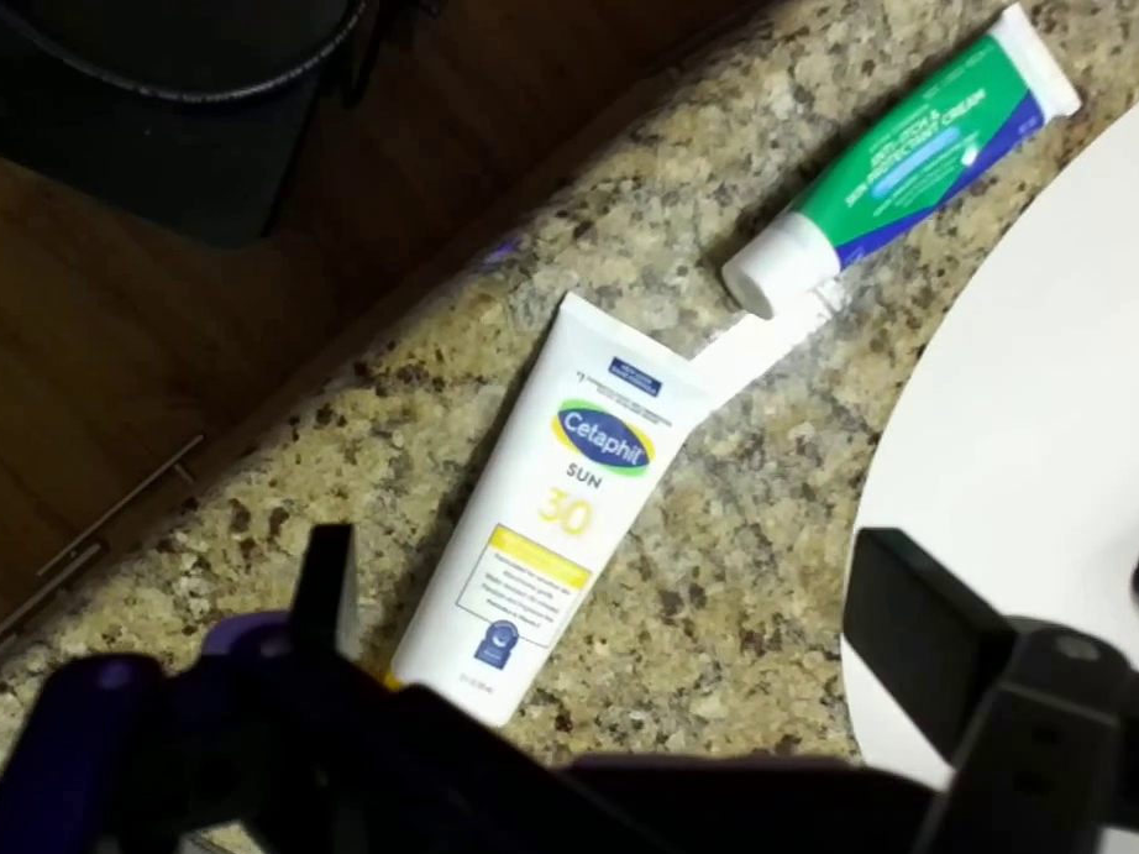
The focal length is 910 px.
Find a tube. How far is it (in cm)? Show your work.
Pixel: (1001, 90)
Edges: (726, 284), (1050, 53)
Size in pixels = sqrt((1050 - 726)**2 + (284 - 53)**2) = 398 px
True size ~ 11.5 cm
Distance from the camera = focal length * true size / size in pixels = 910 * 11.5 / 398 = 26.3 cm
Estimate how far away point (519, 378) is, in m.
0.294
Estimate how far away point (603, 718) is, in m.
0.332
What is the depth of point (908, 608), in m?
0.140
